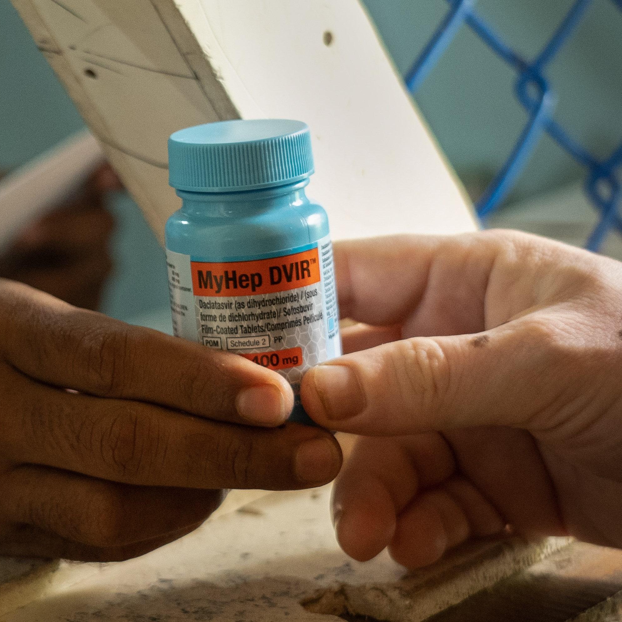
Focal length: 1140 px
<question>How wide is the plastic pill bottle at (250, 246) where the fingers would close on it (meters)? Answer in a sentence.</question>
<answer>The physical width of the plastic pill bottle at (250, 246) comes out to 0.045 m.</answer>
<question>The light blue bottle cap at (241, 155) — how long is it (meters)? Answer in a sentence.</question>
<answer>The object referred to as the light blue bottle cap at (241, 155) is roughly 0.039 m long.</answer>
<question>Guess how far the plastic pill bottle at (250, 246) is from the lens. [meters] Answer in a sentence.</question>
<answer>The plastic pill bottle at (250, 246) lies at roughly 0.309 m from the camera.</answer>
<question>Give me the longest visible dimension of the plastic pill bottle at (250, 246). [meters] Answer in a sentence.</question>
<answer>The actual length of the plastic pill bottle at (250, 246) is close to 0.084 m.</answer>
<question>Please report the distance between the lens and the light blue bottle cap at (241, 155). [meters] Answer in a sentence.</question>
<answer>The camera sees the light blue bottle cap at (241, 155) at a depth of 0.309 m.</answer>
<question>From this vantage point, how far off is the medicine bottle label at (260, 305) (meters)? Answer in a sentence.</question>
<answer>The distance from the camera to the medicine bottle label at (260, 305) is 0.313 m.</answer>
